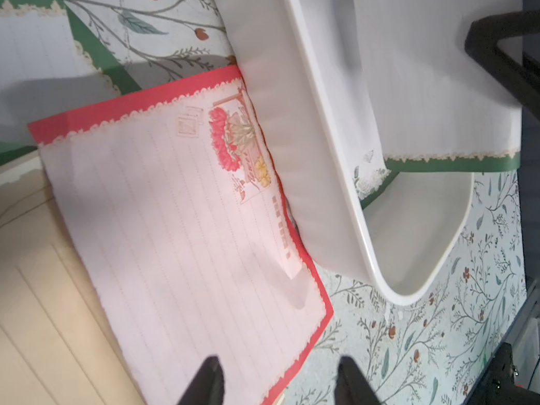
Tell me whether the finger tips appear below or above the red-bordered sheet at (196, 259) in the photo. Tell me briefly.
In the photo, the finger tips are below the red-bordered sheet at (196, 259).

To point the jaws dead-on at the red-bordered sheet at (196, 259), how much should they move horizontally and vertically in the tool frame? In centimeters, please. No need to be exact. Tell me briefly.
You'd move 4 cm to the left and 2 cm down.

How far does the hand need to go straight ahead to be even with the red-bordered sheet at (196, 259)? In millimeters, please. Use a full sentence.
The forward distance from the fingertips along the approach axis to the red-bordered sheet at (196, 259) is 69 mm.

